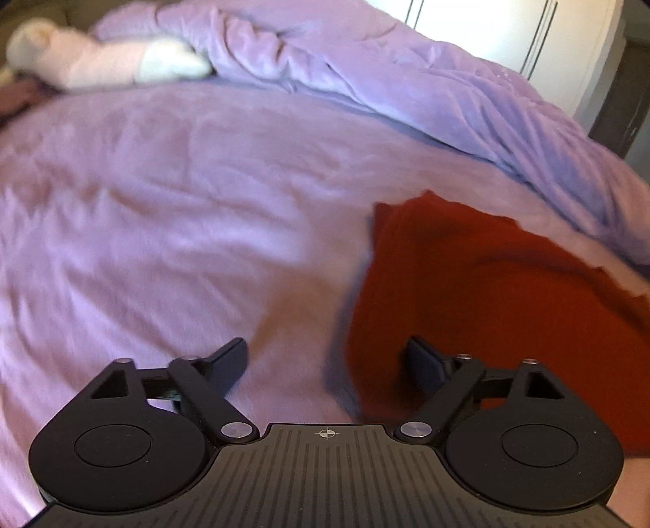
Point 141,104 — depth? It's about 37.0 cm away.
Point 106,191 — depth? It's about 22.2 cm away.
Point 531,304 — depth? It's about 20.7 cm away.
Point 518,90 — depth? It's about 76.3 cm away.
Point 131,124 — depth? It's about 32.0 cm away.
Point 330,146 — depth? It's about 35.4 cm away.
